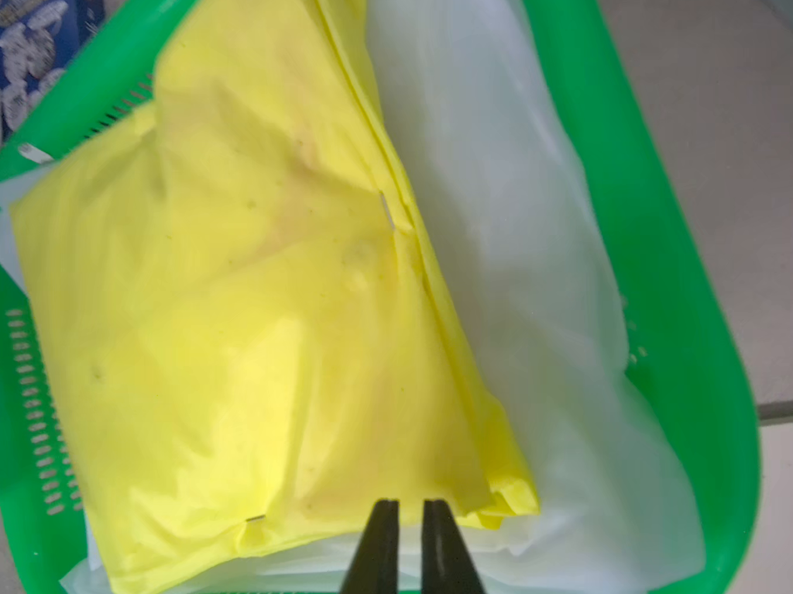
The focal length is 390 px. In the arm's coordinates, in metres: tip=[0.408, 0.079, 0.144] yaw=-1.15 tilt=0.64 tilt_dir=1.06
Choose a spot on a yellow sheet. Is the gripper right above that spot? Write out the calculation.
Yellow sheet: at (269, 391)
Going straight down, the gripper lands at: (433, 501)
Error right in the image ≈ -0.060 m
Error up in the image ≈ 0.022 m
Image right, in the arm's axes = (cos(yaw), sin(yaw)) = (cos(-1.15), sin(-1.15)) = (0.408, -0.913)
Image up, in the arm's axes = (-sin(yaw), cos(yaw)) = (0.913, 0.408)
Move = error right × image right + error up × image up = -0.060 × (0.408, -0.913) + 0.022 × (0.913, 0.408) = (-0.004, 0.064) m
Goal = tip + move = (0.408, 0.079) + (-0.004, 0.064) = (0.404, 0.143) m
Distance to move = √((-0.004)² + 0.064²) = 0.064 m
Lined up (within 0.02 m)? 0.064 ≥ 0.02, so no
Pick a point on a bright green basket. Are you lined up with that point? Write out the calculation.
Bright green basket: at (686, 372)
Going straight down, the gripper lands at: (433, 501)
Error right in the image ≈ 0.063 m
Error up in the image ≈ 0.034 m
Image right, in the arm's axes = (cos(yaw), sin(yaw)) = (cos(-1.15), sin(-1.15)) = (0.408, -0.913)
Image up, in the arm's axes = (-sin(yaw), cos(yaw)) = (0.913, 0.408)
Move = error right × image right + error up × image up = 0.063 × (0.408, -0.913) + 0.034 × (0.913, 0.408) = (0.057, -0.044) m
Goal = tip + move = (0.408, 0.079) + (0.057, -0.044) = (0.465, 0.035) m
Distance to move = √(0.057² + (-0.044)²) = 0.072 m
Lined up (within 0.02 m)? 0.072 ≥ 0.02, so no
